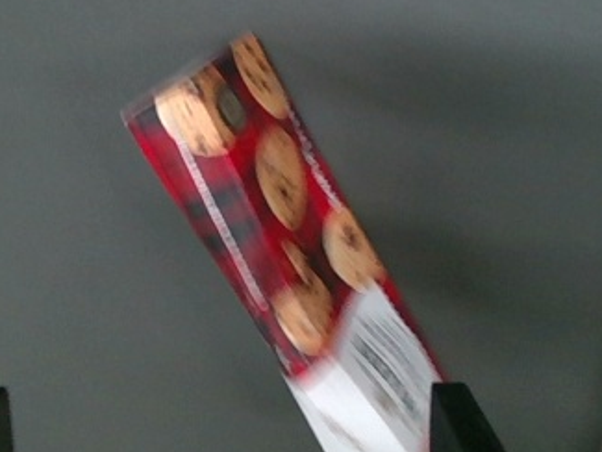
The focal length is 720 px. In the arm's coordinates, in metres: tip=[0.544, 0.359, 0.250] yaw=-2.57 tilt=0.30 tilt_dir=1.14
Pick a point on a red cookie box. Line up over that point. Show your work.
Red cookie box: pixel (289, 280)
Spot straight below the gripper: (353, 116)
Error right in the image: about -0.017 m
Error up in the image: about -0.057 m
Image right, in the arm's axes = (cos(yaw), sin(yaw)) = (cos(-2.57), sin(-2.57)) = (-0.841, -0.541)
Image up, in the arm's axes = (-sin(yaw), cos(yaw)) = (0.541, -0.841)
Move = error right * image right + error up * image up = -0.017 * (-0.841, -0.541) + (-0.057) * (0.541, -0.841) = (-0.017, 0.057) m
Goal = tip + move = (0.544, 0.359) + (-0.017, 0.057) = (0.527, 0.416) m
Distance to move = sqrt((-0.017)^2 + 0.057^2) = 0.059 m
Lined up to begin with (within 0.02 m)? 0.059 >= 0.02, so no
